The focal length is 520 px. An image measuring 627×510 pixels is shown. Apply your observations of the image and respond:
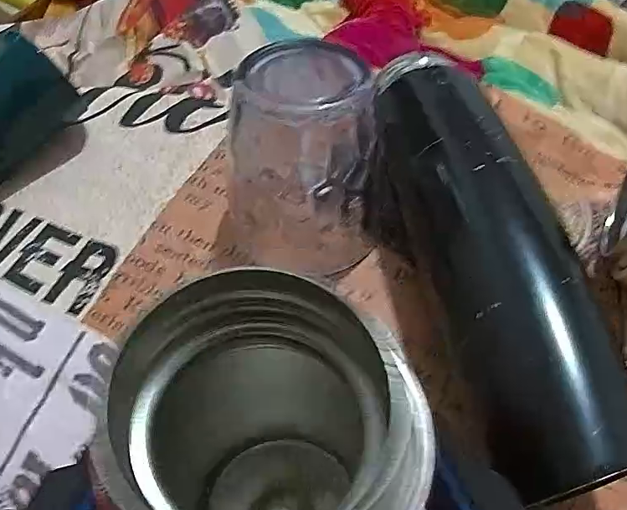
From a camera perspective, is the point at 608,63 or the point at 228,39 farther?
the point at 608,63

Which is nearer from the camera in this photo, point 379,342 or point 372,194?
point 379,342

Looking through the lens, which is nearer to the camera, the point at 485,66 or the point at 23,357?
the point at 23,357

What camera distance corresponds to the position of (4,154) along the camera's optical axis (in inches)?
10.12

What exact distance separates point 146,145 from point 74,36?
406mm

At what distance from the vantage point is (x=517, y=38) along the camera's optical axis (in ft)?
1.766

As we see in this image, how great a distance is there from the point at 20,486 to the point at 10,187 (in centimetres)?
18.5

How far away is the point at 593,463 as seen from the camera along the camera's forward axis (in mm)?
124

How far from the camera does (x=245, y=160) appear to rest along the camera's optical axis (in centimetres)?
20.0

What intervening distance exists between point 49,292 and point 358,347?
194mm

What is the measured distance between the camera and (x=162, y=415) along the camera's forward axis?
0.088 metres

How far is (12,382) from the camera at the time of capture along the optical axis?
19.7cm

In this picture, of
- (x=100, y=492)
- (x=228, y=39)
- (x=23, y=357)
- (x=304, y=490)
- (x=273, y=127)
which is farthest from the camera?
(x=228, y=39)

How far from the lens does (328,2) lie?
2.027ft

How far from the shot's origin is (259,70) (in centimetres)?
19.2

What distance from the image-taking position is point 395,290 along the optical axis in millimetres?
228

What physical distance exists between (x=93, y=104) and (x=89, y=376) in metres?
0.206

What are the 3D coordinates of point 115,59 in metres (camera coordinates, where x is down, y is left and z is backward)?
(-0.213, 0.207, -0.499)

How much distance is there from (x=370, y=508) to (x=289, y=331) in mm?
36

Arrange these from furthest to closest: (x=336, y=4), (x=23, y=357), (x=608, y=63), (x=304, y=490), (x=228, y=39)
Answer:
1. (x=336, y=4)
2. (x=608, y=63)
3. (x=228, y=39)
4. (x=23, y=357)
5. (x=304, y=490)

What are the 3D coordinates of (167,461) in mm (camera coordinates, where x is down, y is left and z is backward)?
(38, 27, -88)

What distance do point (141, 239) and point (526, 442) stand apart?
0.192 meters

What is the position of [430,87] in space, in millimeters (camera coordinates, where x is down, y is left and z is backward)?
(-75, -53, -221)
